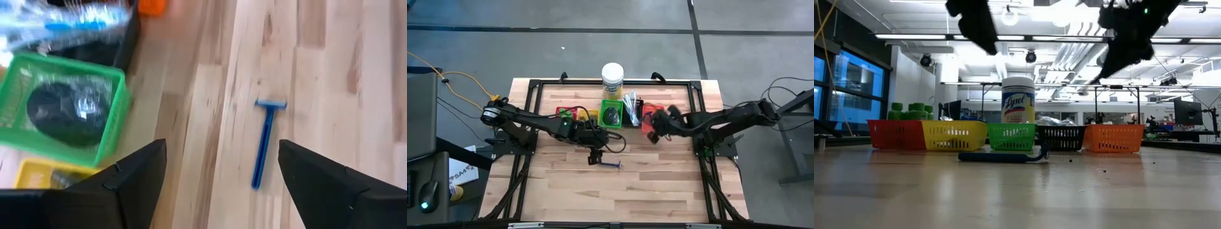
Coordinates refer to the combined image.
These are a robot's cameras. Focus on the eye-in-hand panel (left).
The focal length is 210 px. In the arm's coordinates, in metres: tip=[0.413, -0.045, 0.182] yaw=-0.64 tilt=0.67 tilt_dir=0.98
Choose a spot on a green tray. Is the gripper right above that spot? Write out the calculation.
Green tray: at (64, 115)
Going straight down, the gripper lands at: (218, 170)
Gap right in the picture: about -0.191 m
Gap up in the picture: about 0.065 m
Picture right, in the arm's axes = (cos(yaw), sin(yaw)) = (cos(-0.64), sin(-0.64)) = (0.802, -0.597)
Picture up, in the arm's axes = (-sin(yaw), cos(yaw)) = (0.597, 0.802)
Move = gap right * picture right + gap up * picture up = -0.191 * (0.802, -0.597) + 0.065 * (0.597, 0.802) = (-0.114, 0.166) m
Goal = tip + move = (0.413, -0.045) + (-0.114, 0.166) = (0.299, 0.121) m
Distance to move = sqrt((-0.114)^2 + 0.166^2) = 0.201 m
Lined up (within 0.02 m)? 0.201 >= 0.02, so no
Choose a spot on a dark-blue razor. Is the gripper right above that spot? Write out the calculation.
Dark-blue razor: at (263, 143)
Going straight down, the gripper lands at: (218, 170)
Gap right in the picture: about 0.059 m
Gap up in the picture: about 0.034 m
Picture right, in the arm's axes = (cos(yaw), sin(yaw)) = (cos(-0.64), sin(-0.64)) = (0.802, -0.597)
Picture up, in the arm's axes = (-sin(yaw), cos(yaw)) = (0.597, 0.802)
Move = gap right * picture right + gap up * picture up = 0.059 * (0.802, -0.597) + 0.034 * (0.597, 0.802) = (0.068, -0.008) m
Goal = tip + move = (0.413, -0.045) + (0.068, -0.008) = (0.481, -0.053) m
Distance to move = sqrt(0.068^2 + (-0.008)^2) = 0.068 m
Lined up (within 0.02 m)? 0.068 >= 0.02, so no
